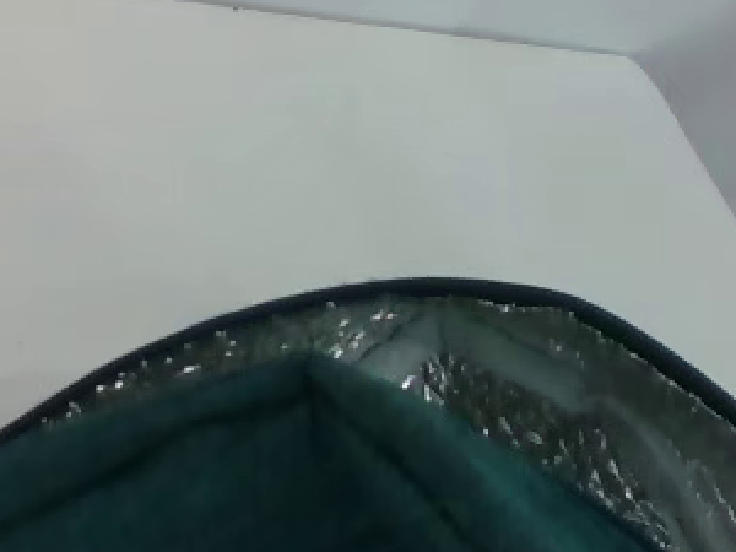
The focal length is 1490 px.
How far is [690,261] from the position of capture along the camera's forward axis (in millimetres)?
803

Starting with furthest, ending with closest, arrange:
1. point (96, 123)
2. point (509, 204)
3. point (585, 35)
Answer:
point (585, 35) > point (509, 204) > point (96, 123)

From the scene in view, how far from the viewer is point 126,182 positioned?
49.1 cm

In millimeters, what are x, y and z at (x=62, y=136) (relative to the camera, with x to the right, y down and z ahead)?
(-97, -44, 480)

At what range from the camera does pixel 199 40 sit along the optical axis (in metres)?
0.571

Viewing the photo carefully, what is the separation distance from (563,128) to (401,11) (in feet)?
0.439

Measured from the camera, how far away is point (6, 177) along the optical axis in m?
0.451

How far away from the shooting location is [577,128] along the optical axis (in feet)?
2.590

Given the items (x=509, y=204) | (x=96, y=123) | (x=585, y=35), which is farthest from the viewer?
(x=585, y=35)

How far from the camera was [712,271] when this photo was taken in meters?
0.818

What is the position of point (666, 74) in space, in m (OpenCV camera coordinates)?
(0.187, -0.126, 0.951)

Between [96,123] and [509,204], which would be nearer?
[96,123]

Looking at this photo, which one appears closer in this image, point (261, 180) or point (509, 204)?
point (261, 180)

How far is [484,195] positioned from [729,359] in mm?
185

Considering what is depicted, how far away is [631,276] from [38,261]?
374mm

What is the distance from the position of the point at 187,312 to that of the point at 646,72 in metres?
0.526

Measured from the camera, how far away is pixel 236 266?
50.9 cm

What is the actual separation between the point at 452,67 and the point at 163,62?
0.689 feet

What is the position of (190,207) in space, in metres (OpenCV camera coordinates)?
(-0.060, -0.023, 0.508)

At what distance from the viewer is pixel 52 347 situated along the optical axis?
16.71 inches

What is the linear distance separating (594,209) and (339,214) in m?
0.214

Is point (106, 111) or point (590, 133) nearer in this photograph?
point (106, 111)

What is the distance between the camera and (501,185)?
27.10 inches
